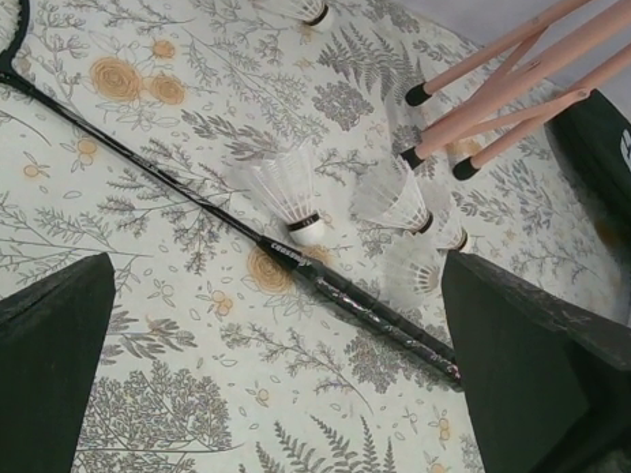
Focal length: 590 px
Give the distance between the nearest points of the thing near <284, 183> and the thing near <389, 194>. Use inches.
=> 2.2
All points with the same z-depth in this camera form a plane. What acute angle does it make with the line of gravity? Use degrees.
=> 49
